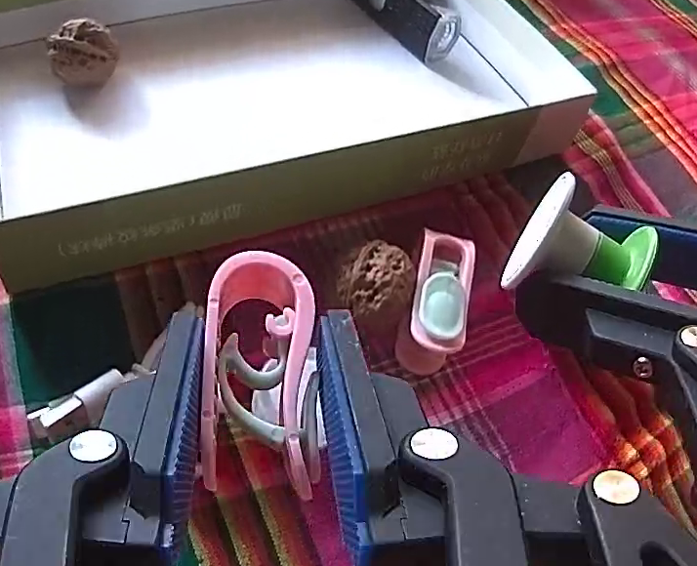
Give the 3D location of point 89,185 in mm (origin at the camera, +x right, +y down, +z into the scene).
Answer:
(-94, -34, 203)

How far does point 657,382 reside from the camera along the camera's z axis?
12.1cm

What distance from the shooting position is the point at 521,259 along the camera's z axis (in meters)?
0.14

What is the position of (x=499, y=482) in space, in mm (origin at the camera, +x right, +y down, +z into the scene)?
(21, 28, 79)

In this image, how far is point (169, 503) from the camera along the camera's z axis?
0.250ft

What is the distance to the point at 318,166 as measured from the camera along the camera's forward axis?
18.8 cm

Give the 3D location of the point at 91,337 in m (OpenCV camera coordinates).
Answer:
(-0.079, 0.019, 0.175)

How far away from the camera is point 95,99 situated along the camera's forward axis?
0.23 m

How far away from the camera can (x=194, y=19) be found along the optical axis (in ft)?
0.88

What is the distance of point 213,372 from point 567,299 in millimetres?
83

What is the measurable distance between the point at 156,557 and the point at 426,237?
0.466 feet

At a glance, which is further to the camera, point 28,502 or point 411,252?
point 411,252

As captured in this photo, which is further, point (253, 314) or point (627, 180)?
point (627, 180)

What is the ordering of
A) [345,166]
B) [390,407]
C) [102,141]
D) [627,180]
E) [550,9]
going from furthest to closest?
1. [550,9]
2. [627,180]
3. [102,141]
4. [345,166]
5. [390,407]

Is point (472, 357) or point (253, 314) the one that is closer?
point (253, 314)

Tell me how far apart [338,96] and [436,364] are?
0.424 ft

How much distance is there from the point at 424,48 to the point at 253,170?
0.14 metres

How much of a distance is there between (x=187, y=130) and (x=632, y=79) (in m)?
0.26

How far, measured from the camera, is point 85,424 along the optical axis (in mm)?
148

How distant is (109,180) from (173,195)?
52 millimetres

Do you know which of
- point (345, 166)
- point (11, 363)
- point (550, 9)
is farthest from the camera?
point (550, 9)

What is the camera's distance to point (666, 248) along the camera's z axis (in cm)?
15.2

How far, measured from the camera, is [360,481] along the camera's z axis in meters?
0.08
